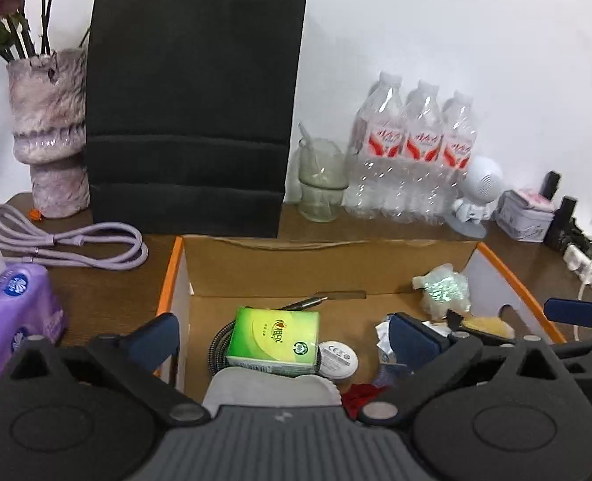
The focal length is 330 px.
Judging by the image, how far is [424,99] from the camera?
43.5 centimetres

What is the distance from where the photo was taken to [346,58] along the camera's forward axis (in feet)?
1.400

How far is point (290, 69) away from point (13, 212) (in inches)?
16.63

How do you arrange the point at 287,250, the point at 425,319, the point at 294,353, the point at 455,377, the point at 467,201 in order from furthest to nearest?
1. the point at 467,201
2. the point at 425,319
3. the point at 287,250
4. the point at 294,353
5. the point at 455,377

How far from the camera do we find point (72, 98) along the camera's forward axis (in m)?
0.331

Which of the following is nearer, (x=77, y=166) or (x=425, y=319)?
(x=425, y=319)

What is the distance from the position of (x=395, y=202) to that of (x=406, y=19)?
293 mm

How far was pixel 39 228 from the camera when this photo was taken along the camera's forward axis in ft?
1.216

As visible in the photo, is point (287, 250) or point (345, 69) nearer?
point (287, 250)

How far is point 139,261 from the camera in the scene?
346 mm

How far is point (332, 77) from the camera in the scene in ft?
1.447

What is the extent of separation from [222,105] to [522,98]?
0.528 meters

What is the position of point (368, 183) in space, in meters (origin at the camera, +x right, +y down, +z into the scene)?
(0.110, -0.086, 0.488)

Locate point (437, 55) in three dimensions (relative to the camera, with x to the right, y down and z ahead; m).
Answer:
(0.223, -0.286, 0.425)

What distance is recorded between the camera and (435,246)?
0.341m

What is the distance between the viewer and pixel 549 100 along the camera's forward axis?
462 millimetres

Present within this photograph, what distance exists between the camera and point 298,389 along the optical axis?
0.530 feet

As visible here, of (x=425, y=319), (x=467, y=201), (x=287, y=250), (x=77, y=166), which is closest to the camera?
(x=287, y=250)

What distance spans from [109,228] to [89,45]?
234 mm

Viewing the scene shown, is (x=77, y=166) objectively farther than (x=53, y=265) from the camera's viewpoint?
Yes

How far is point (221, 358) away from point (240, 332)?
0.034 metres

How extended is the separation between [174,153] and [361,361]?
30.7cm

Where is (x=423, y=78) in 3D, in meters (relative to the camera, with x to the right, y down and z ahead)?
(0.202, -0.253, 0.446)
